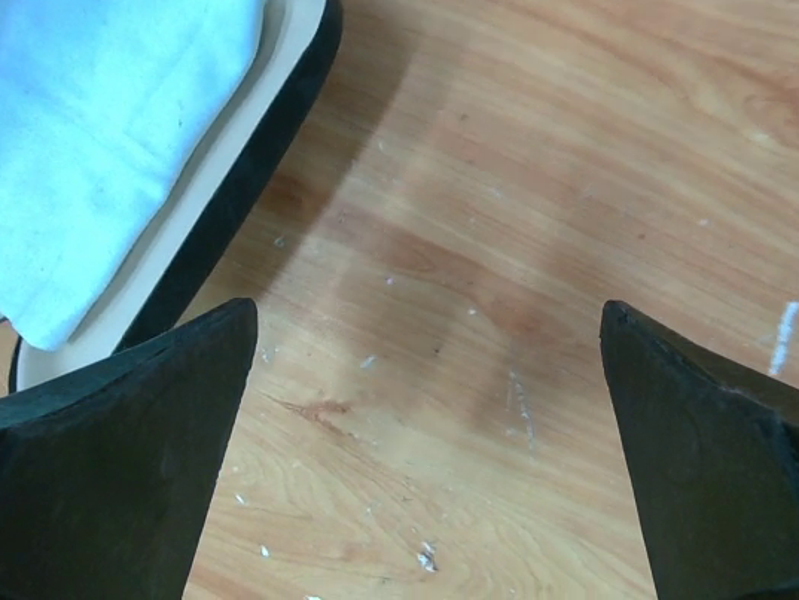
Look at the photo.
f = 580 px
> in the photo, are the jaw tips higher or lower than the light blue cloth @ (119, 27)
lower
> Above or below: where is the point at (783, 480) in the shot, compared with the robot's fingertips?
below
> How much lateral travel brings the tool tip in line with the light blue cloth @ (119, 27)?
9.4 centimetres to the left
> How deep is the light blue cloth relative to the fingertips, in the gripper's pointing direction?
about 8.0 centimetres
